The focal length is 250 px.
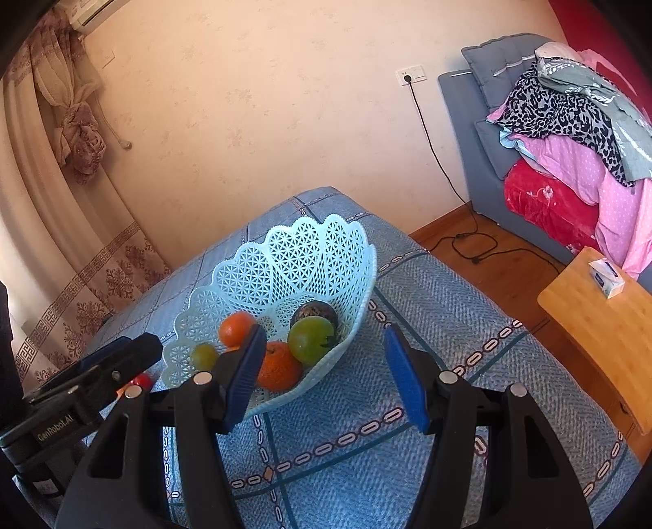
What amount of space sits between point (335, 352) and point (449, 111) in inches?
56.78

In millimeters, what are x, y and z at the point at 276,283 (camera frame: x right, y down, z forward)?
(-53, 19, 280)

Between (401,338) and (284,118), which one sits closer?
(401,338)

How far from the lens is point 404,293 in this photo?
8.06 inches

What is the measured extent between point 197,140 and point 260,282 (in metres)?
0.971

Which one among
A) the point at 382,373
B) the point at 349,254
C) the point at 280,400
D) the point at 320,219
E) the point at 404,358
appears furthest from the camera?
the point at 320,219

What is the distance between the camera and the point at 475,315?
0.154 m

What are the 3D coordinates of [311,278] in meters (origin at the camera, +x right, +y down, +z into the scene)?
(-0.011, 0.013, 0.260)

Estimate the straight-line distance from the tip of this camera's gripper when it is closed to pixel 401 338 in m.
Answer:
0.043

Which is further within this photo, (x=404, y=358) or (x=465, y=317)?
(x=465, y=317)

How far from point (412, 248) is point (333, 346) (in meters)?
0.144

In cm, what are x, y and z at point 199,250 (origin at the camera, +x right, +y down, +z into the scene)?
(-61.0, -8.3, 113.4)

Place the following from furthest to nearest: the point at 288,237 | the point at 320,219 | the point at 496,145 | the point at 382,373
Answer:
the point at 496,145
the point at 320,219
the point at 288,237
the point at 382,373

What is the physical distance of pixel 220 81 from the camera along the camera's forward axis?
79.7 cm

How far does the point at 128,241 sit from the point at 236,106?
80.2 centimetres

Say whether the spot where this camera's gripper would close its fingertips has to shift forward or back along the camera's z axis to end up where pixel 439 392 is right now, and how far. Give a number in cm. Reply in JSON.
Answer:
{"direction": "back", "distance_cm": 6.1}

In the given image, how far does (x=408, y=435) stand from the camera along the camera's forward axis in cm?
11.4

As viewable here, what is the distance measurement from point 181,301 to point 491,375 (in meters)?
0.448

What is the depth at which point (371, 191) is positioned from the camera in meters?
1.197

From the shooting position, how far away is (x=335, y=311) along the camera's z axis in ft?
0.655

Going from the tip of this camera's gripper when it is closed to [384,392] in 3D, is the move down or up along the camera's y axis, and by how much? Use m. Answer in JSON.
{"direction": "down", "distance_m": 0.043}

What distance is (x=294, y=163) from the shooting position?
1058 mm

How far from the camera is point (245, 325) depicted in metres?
0.221

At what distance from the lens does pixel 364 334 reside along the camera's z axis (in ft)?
0.618

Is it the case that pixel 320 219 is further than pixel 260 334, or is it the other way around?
pixel 320 219

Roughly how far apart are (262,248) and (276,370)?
6.38 inches

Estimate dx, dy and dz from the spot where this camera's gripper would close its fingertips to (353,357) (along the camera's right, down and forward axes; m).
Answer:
(0.021, 0.030, 0.046)
